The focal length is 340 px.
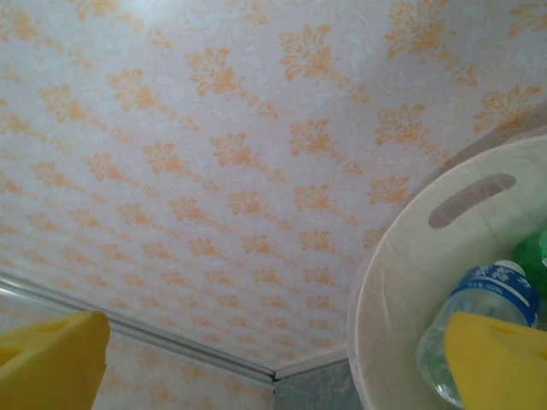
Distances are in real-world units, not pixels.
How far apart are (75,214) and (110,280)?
213 millimetres

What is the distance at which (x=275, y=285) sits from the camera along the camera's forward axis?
61.5cm

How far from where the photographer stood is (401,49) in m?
0.29

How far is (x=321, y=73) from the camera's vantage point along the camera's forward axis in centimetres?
31.3

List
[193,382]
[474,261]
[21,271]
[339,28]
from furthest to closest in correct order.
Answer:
[193,382] > [21,271] > [474,261] > [339,28]

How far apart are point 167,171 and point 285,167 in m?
0.16

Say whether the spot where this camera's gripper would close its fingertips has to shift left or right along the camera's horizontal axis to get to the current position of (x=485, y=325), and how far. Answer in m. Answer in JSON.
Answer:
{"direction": "right", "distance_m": 0.050}

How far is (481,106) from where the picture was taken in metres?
0.31

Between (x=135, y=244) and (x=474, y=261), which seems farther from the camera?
(x=135, y=244)

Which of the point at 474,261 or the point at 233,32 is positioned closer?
the point at 233,32

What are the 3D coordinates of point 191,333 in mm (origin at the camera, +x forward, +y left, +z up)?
(848, 217, -335)

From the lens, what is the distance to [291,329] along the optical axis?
29.25 inches

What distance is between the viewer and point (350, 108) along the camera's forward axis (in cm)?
33.6

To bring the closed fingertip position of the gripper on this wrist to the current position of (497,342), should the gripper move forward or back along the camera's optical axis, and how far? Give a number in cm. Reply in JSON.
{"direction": "back", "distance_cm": 2.0}

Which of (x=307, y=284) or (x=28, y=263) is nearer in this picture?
(x=307, y=284)

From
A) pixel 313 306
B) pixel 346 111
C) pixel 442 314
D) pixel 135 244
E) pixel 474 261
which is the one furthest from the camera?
pixel 313 306

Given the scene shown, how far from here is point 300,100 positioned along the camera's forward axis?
0.34 m

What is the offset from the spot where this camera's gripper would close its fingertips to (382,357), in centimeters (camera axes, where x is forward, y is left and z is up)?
(22.1, -10.0, -11.2)

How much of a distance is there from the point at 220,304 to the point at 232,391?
13.93 inches

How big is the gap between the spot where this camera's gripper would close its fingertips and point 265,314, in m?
0.65

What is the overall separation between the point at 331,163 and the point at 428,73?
0.451 feet

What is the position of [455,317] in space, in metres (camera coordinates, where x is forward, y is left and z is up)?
(0.089, -0.048, -0.031)

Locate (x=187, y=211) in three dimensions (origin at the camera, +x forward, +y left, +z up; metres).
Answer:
(0.492, 0.132, -0.014)

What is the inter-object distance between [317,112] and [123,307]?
0.68 meters

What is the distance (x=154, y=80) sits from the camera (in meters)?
0.34

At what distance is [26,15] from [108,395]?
0.76 meters

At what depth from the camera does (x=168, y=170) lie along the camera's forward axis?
1.428 ft
